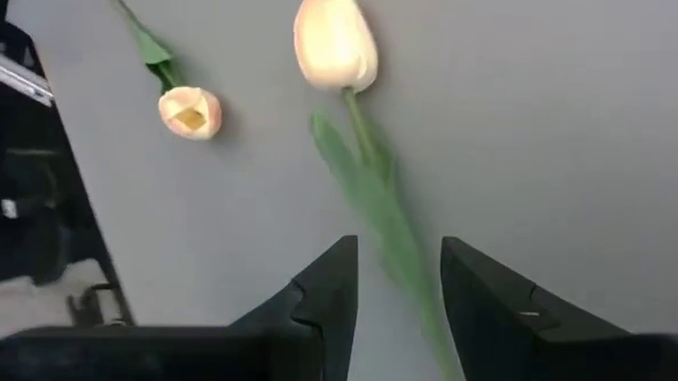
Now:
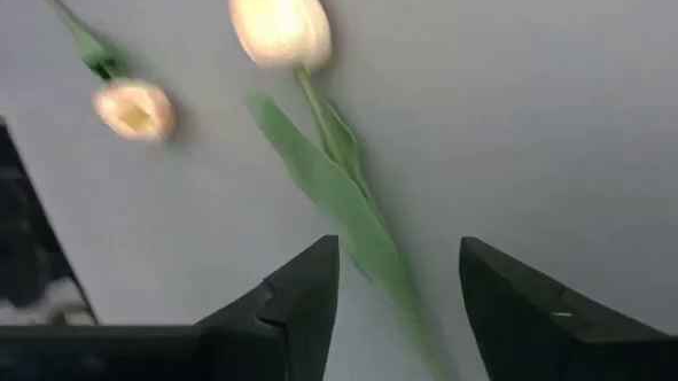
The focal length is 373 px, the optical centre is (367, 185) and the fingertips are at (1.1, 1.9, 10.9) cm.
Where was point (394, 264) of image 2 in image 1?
[415, 266]
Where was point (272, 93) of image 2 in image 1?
[323, 111]
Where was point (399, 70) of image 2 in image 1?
[437, 97]
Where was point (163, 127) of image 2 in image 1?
[213, 127]
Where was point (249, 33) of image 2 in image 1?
[307, 57]
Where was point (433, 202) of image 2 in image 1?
[453, 213]
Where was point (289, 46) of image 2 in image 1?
[341, 72]
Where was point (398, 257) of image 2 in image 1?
[418, 256]
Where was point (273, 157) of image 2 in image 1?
[317, 164]
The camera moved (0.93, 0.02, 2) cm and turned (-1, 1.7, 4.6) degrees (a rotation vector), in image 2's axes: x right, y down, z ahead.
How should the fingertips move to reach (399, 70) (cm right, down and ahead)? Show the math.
In image 1: (437, 97)
Lens distortion: small
With the camera's turn undone = (437, 97) rotated by (1, -1.7, -4.6) degrees = (418, 86)
Shift in x = 418 - 399 = 19 px
Pixels from centre = 418 - 367 = 51 px
Depth = (focal length · move right - pixels from centre · move ahead) / shift = (373 · 0.93 - 51 · 2) / 19 = (346.89 - 102) / 19 = 244.89 / 19 = 12.9 cm
Right of the camera = (x - centre x) · depth / focal length = (399 - 367) · 12.9 / 373 = 1.1 cm
Down from the camera = (y - centre y) · depth / focal length = (70 - 185) · 12.9 / 373 = -4.0 cm
From the fingertips = (right, down, depth) - fingertips = (1.1, -4.0, 12.9) - (1.1, 1.9, 10.9) = (0.0, -5.9, 2.0) cm
If I closed now, would that point be between the fingertips? no
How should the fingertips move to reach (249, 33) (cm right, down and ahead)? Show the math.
In image 1: (307, 57)
Lens distortion: small
With the camera's turn undone = (307, 57) rotated by (1, -1.7, -4.6) degrees = (285, 55)
Shift in x = 285 - 249 = 36 px
Pixels from centre = 285 - 367 = -82 px
Depth = (focal length · move right - pixels from centre · move ahead) / shift = (373 · 0.93 - (-82) · 2) / 36 = (346.89 - (-164)) / 36 = 510.89 / 36 = 14.2 cm
Right of the camera = (x - centre x) · depth / focal length = (249 - 367) · 14.2 / 373 = -4.5 cm
Down from the camera = (y - centre y) · depth / focal length = (33 - 185) · 14.2 / 373 = -5.8 cm
From the fingertips = (right, down, depth) - fingertips = (-4.5, -5.8, 14.2) - (1.1, 1.9, 10.9) = (-5.6, -7.7, 3.3) cm
If I closed now, would that point be between the fingertips? no
